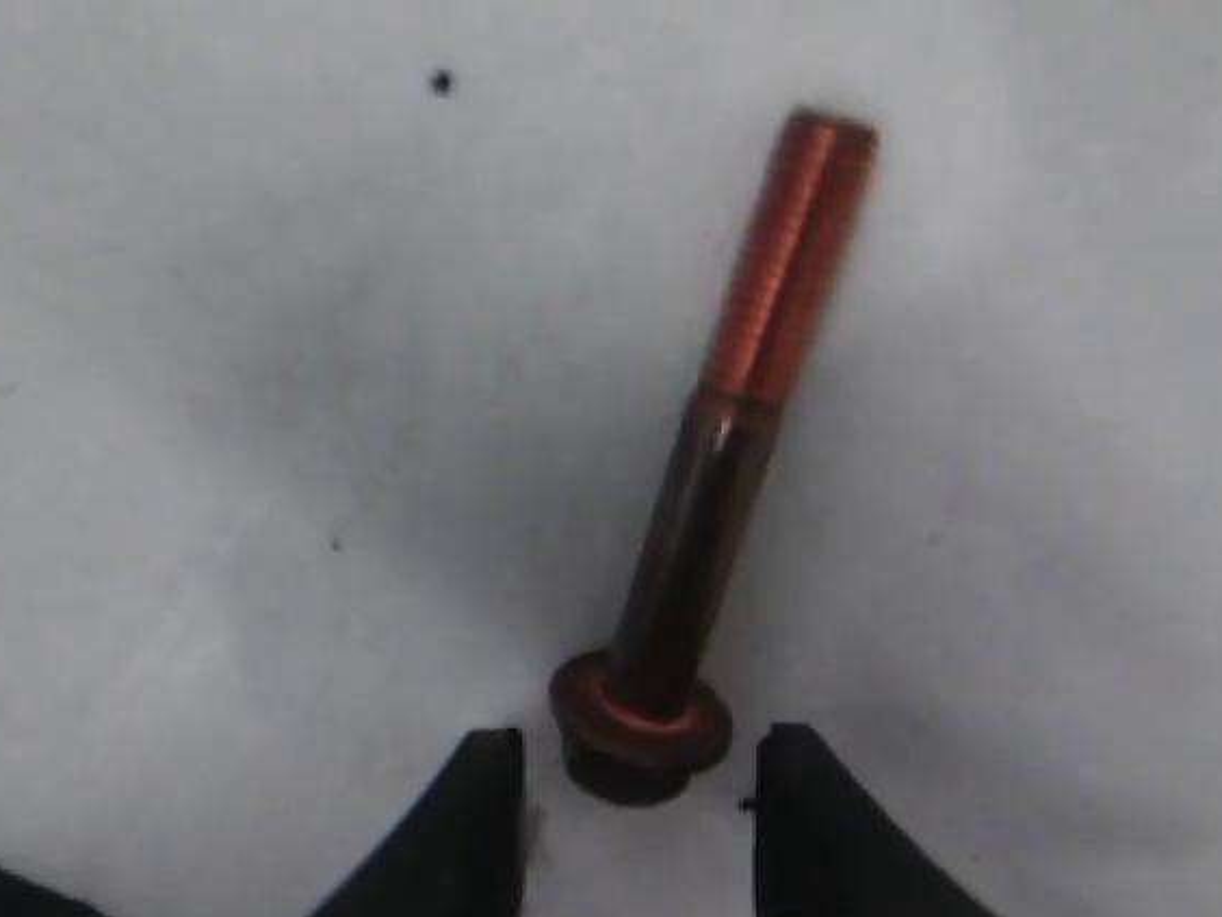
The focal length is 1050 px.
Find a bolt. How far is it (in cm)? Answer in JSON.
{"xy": [726, 456], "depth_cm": 11.1}
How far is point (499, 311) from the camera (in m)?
0.108
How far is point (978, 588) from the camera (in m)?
0.127
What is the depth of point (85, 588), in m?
0.119
